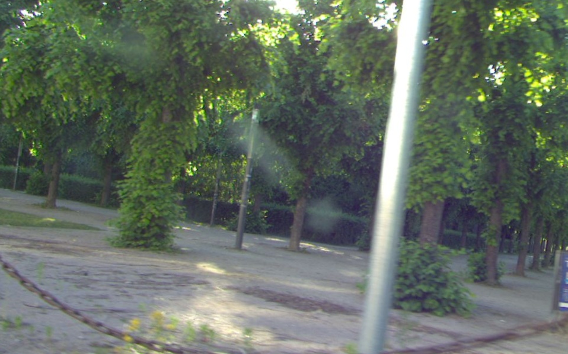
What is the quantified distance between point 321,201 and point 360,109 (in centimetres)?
1717

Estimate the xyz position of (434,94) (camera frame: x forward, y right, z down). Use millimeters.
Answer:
(9890, 2591, -1377)

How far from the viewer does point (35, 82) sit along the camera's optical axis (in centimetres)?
1335

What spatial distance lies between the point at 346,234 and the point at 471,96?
24.9m

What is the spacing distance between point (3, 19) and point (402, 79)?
15.6 m

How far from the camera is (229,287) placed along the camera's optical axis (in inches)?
354

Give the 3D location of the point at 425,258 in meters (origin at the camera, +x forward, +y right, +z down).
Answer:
(9.35, 2.32, 1.29)

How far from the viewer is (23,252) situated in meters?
10.2

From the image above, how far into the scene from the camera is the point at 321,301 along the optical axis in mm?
8989

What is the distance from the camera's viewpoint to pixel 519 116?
45.3 ft

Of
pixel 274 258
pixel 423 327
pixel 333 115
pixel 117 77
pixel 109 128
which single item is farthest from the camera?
pixel 109 128

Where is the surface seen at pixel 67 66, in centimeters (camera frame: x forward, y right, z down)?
(1260, -413, -205)

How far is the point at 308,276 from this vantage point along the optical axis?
11947 millimetres

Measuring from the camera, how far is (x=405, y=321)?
799cm

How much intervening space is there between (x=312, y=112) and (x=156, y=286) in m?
12.2

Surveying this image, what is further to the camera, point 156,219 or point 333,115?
point 333,115

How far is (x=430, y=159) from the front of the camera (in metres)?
9.47

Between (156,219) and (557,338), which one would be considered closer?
(557,338)

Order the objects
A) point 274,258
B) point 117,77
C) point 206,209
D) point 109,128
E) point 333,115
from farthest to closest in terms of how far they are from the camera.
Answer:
point 206,209 → point 109,128 → point 333,115 → point 274,258 → point 117,77

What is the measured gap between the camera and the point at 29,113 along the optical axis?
58.2 ft

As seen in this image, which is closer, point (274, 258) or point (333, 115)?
point (274, 258)

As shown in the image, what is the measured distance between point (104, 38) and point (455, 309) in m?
9.56

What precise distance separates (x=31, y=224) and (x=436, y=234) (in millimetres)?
11587
